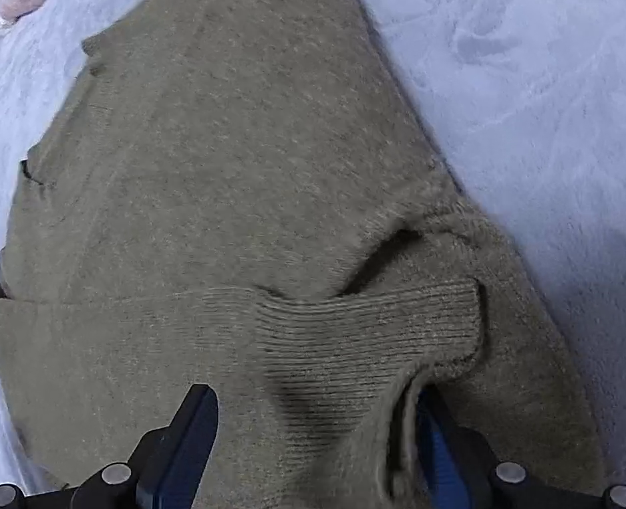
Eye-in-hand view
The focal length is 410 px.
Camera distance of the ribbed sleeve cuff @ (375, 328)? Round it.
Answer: 0.12 metres
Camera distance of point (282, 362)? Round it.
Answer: 0.13 metres
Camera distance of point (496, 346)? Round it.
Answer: 0.10 metres
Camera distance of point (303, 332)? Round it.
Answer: 0.13 metres
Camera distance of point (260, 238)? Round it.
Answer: 0.14 metres
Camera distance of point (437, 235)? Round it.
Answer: 0.11 metres
